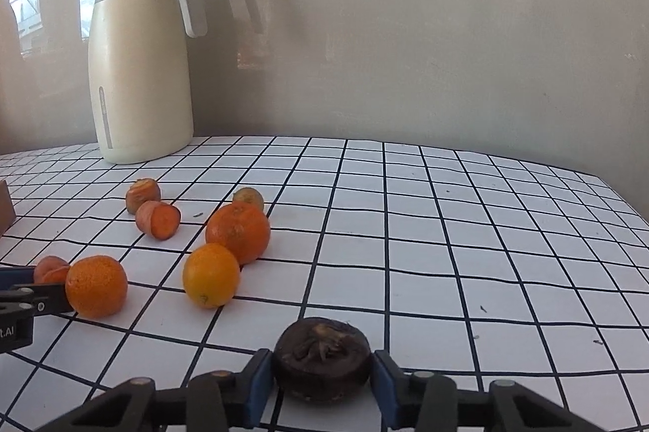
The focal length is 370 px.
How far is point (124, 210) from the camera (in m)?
0.316
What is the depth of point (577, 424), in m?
0.061
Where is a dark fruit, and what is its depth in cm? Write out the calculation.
Pixel: (321, 359)
Endpoints: (314, 401), (330, 319)
Span in pixels = sqrt((330 - 314)^2 + (401 - 319)^2) = 84 px
Physical span: about 3.3 cm
Depth = focal length * physical span / span in pixels = 370 * 3.3 / 84 = 14.5 cm
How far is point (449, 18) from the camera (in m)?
0.386
